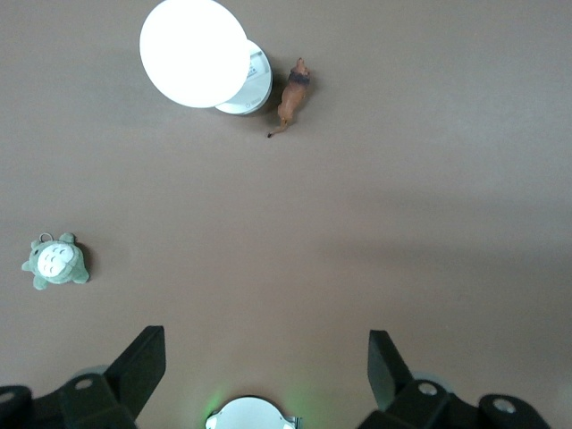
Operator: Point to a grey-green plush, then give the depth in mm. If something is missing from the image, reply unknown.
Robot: <54, 263>, 605 mm
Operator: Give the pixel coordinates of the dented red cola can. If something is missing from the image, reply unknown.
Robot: unknown
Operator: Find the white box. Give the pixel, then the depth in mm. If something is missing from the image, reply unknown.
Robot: unknown
